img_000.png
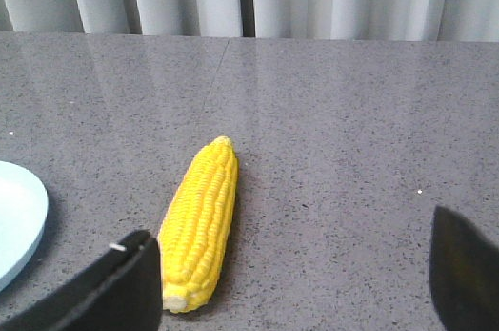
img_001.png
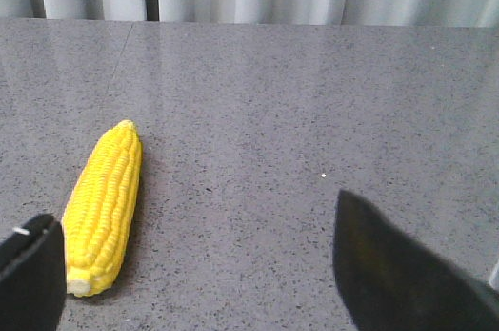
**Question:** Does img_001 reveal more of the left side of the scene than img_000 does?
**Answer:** no

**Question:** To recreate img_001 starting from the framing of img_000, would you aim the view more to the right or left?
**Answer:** right

